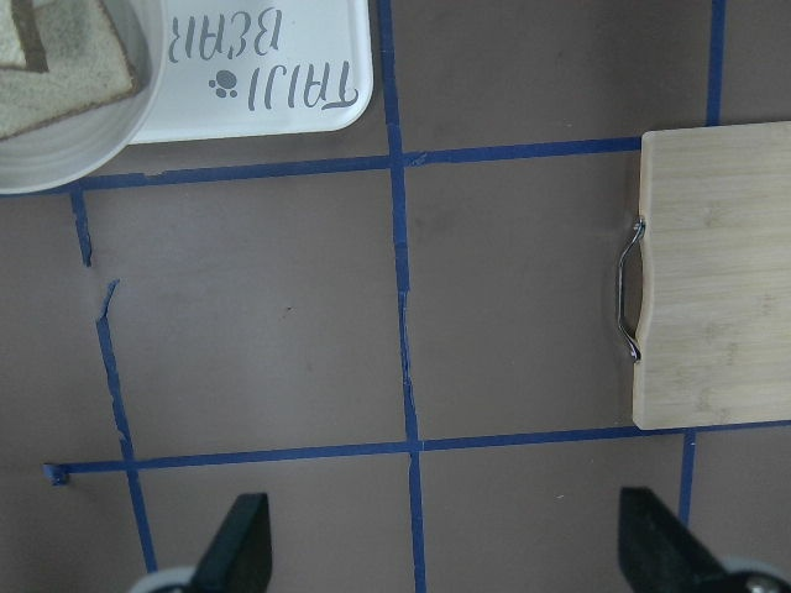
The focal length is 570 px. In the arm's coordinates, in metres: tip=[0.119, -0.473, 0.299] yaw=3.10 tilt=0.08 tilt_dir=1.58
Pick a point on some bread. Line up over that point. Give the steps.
Bread: pixel (92, 73)
Going straight down, the gripper lands at: (411, 296)
Error right in the picture ≈ -0.181 m
Error up in the picture ≈ 0.154 m
Picture right, in the arm's axes = (cos(yaw), sin(yaw)) = (cos(3.10), sin(3.10)) = (-0.999, 0.042)
Picture up, in the arm's axes = (-sin(yaw), cos(yaw)) = (-0.042, -0.999)
Move = error right × picture right + error up × picture up = -0.181 × (-0.999, 0.042) + 0.154 × (-0.042, -0.999) = (0.174, -0.161) m
New position = tip + move = (0.119, -0.473) + (0.174, -0.161) = (0.293, -0.634) m
Length of the move = √(0.174² + (-0.161)²) = 0.237 m
Already lined up (within 0.02 m)? 0.237 ≥ 0.02, so no
